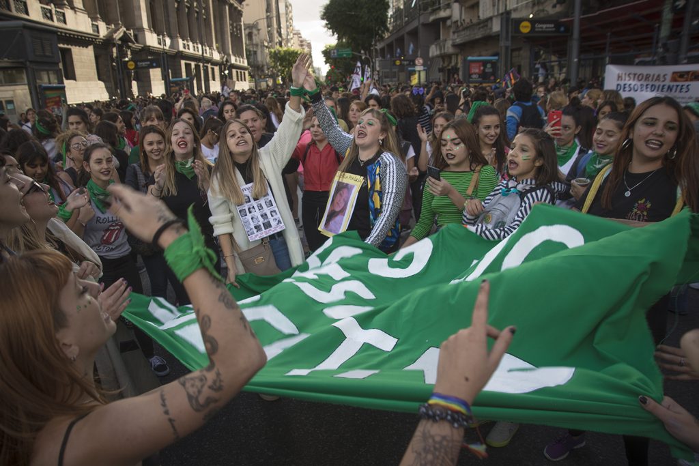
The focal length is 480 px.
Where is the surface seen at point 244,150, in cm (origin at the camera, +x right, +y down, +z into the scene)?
(-85, -67, 388)

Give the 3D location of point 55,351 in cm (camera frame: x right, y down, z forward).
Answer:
(-84, 34, 138)

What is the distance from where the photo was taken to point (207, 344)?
1.25 meters

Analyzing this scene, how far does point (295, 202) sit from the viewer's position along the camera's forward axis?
260 inches

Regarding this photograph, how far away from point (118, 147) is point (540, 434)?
6.40m

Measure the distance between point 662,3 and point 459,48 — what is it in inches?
1288

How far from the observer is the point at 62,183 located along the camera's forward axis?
516 cm

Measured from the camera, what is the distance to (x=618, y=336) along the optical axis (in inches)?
79.4

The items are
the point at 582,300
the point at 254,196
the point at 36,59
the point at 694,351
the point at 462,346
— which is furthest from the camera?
the point at 36,59

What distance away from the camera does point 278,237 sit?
13.3 ft

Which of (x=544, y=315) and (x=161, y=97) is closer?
(x=544, y=315)

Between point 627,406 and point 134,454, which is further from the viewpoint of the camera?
point 627,406

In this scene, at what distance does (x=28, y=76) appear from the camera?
11.6 meters

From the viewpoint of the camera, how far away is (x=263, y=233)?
12.8 feet

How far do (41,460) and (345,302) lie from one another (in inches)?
74.8

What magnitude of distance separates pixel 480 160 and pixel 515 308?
219cm

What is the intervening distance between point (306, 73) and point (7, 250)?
2.85 meters

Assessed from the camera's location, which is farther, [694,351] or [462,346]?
[694,351]

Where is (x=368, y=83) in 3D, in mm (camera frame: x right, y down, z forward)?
(523, -4019, 12953)

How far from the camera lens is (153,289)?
4293 mm

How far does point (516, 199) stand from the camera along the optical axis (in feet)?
11.4

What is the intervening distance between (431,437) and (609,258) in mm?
1294

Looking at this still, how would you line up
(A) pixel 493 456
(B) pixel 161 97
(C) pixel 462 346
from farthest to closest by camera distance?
1. (B) pixel 161 97
2. (A) pixel 493 456
3. (C) pixel 462 346
